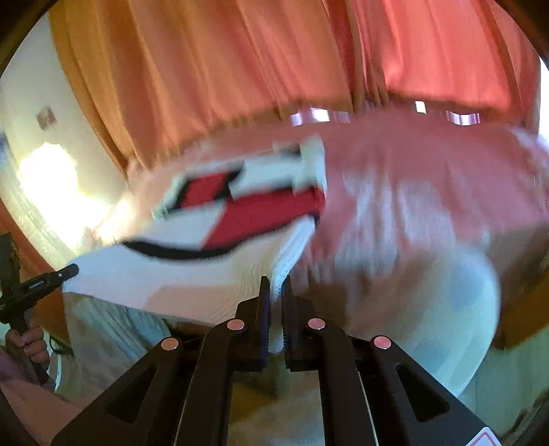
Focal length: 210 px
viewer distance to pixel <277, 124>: 0.735 meters
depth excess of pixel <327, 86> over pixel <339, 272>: 0.287 meters
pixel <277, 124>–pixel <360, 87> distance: 0.345 meters
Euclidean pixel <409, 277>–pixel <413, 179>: 0.238 meters
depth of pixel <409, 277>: 0.258 meters
